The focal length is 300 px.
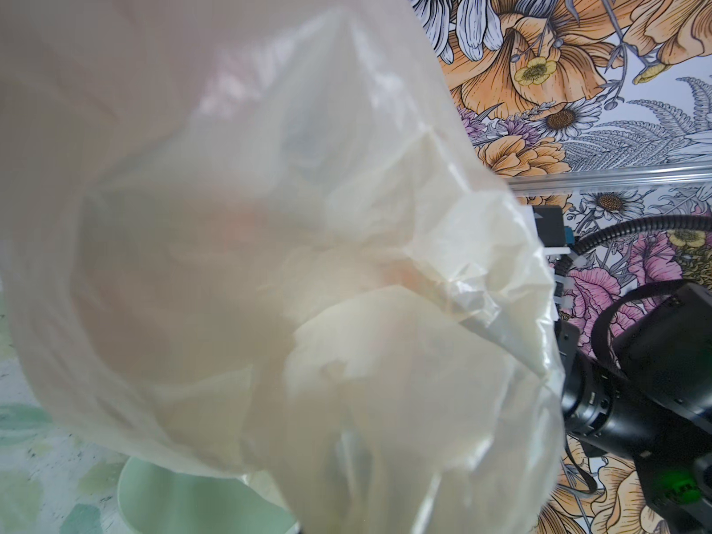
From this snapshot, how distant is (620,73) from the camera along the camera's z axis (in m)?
0.521

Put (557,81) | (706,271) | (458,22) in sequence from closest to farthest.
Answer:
(458,22) < (557,81) < (706,271)

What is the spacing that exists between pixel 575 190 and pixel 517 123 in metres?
0.278

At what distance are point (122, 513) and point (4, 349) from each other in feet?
0.336

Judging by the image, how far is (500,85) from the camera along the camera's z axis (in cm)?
58.7

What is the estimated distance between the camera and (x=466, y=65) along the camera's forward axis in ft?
1.840

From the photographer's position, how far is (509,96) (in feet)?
1.998

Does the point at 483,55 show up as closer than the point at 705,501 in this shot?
No

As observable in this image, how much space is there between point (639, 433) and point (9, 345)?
391 mm

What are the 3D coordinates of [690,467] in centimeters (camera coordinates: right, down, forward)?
(21.4, 11.9, 19.4)

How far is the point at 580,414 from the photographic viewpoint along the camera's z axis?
0.205 meters

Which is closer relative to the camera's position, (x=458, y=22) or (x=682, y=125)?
(x=458, y=22)

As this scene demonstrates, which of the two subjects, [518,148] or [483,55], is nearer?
[483,55]

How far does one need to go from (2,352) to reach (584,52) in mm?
777

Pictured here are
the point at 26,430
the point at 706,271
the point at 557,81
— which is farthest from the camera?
the point at 706,271

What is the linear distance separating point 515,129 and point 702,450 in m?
0.659

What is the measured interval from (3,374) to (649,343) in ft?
1.238

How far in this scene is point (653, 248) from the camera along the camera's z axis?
0.685 m

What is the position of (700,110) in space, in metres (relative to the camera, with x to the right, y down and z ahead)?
(0.657, -0.279, 0.557)

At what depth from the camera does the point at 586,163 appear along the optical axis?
74.2 centimetres

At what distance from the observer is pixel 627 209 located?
2.391 feet

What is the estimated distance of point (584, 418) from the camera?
206 mm

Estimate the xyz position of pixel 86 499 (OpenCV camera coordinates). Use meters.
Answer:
(-0.172, 0.139, 0.197)
